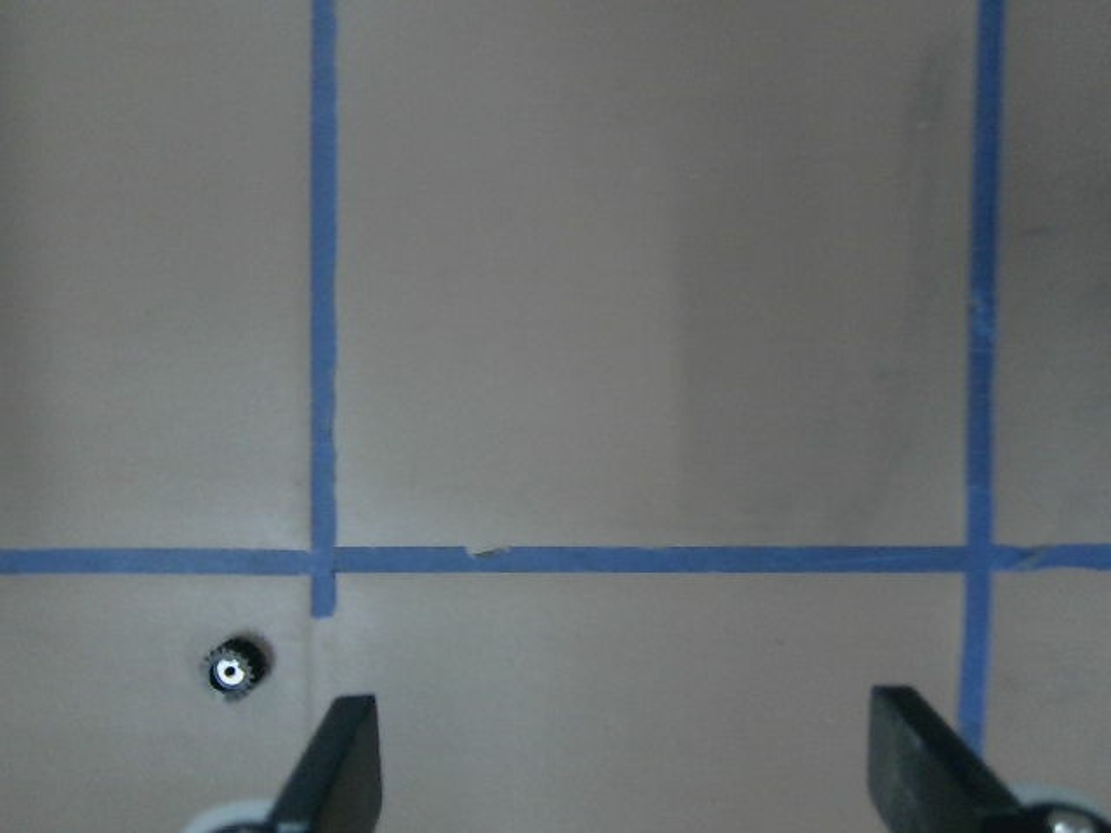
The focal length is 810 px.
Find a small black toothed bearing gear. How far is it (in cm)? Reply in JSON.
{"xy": [236, 667], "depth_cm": 30.5}
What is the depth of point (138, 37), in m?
0.300
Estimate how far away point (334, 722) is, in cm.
13.3
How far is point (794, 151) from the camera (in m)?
0.294
